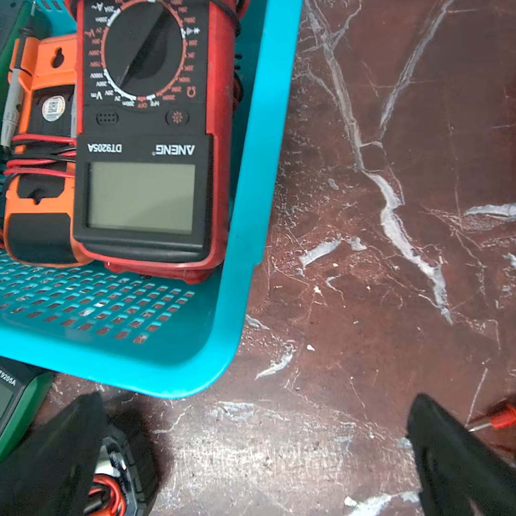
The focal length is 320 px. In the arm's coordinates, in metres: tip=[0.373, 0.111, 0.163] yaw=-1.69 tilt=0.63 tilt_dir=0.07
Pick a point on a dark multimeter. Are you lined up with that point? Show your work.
Dark multimeter: pixel (156, 36)
Going straight down, the gripper lands at: (279, 333)
Error right in the image: about -0.055 m
Error up in the image: about 0.151 m
Image right, in the arm's axes = (cos(yaw), sin(yaw)) = (cos(-1.69), sin(-1.69)) = (-0.119, -0.993)
Image up, in the arm's axes = (-sin(yaw), cos(yaw)) = (0.993, -0.119)
Move = error right * image right + error up * image up = -0.055 * (-0.119, -0.993) + 0.151 * (0.993, -0.119) = (0.156, 0.037) m
Target = tip + move = (0.373, 0.111) + (0.156, 0.037) = (0.529, 0.148) m
Length of the move = sqrt(0.156^2 + 0.037^2) = 0.160 m
Lined up (within 0.02 m)? 0.160 >= 0.02, so no
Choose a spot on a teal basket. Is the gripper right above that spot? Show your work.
Teal basket: pixel (140, 334)
Going straight down, the gripper lands at: (279, 333)
Error right in the image: about -0.069 m
Error up in the image: about 0.010 m
Image right, in the arm's axes = (cos(yaw), sin(yaw)) = (cos(-1.69), sin(-1.69)) = (-0.119, -0.993)
Image up, in the arm's axes = (-sin(yaw), cos(yaw)) = (0.993, -0.119)
Move = error right * image right + error up * image up = -0.069 * (-0.119, -0.993) + 0.010 * (0.993, -0.119) = (0.018, 0.067) m
Target = tip + move = (0.373, 0.111) + (0.018, 0.067) = (0.391, 0.178) m
Length of the move = sqrt(0.018^2 + 0.067^2) = 0.069 m
Lined up (within 0.02 m)? 0.069 >= 0.02, so no
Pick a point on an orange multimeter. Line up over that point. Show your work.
Orange multimeter: pixel (40, 242)
Going straight down, the gripper lands at: (279, 333)
Error right in the image: about -0.167 m
Error up in the image: about 0.062 m
Image right, in the arm's axes = (cos(yaw), sin(yaw)) = (cos(-1.69), sin(-1.69)) = (-0.119, -0.993)
Image up, in the arm's axes = (-sin(yaw), cos(yaw)) = (0.993, -0.119)
Move = error right * image right + error up * image up = -0.167 * (-0.119, -0.993) + 0.062 * (0.993, -0.119) = (0.081, 0.158) m
Target = tip + move = (0.373, 0.111) + (0.081, 0.158) = (0.454, 0.269) m
Length of the move = sqrt(0.081^2 + 0.158^2) = 0.178 m
Lined up already (within 0.02 m)? 0.178 >= 0.02, so no
